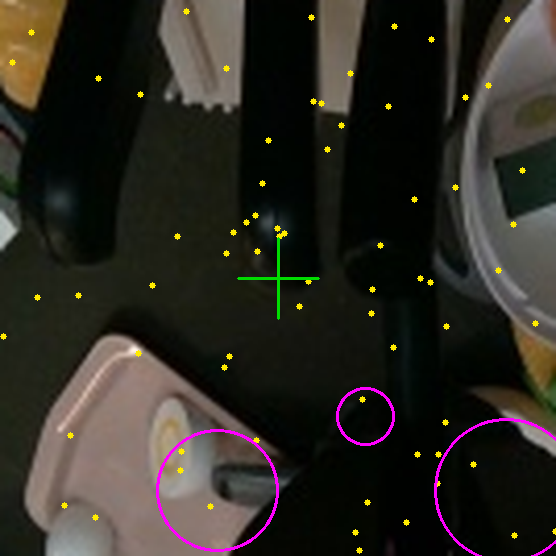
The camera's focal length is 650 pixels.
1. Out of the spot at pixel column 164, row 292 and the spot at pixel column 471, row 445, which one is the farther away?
The spot at pixel column 164, row 292
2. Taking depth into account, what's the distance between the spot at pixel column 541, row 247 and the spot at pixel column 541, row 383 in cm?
Roughly 5.0 cm
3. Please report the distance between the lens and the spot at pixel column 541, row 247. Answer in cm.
Roughly 25.3 cm
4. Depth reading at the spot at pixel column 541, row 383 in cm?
Roughly 27.4 cm
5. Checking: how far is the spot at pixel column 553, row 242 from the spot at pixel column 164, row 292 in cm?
Roughly 19.0 cm
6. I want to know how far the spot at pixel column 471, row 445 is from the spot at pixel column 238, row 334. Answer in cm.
Roughly 24.4 cm
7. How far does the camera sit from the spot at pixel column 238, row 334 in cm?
Roughly 34.0 cm
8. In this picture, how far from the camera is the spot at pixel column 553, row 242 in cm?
Roughly 25.7 cm
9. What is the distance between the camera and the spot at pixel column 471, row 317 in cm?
Roughly 30.1 cm
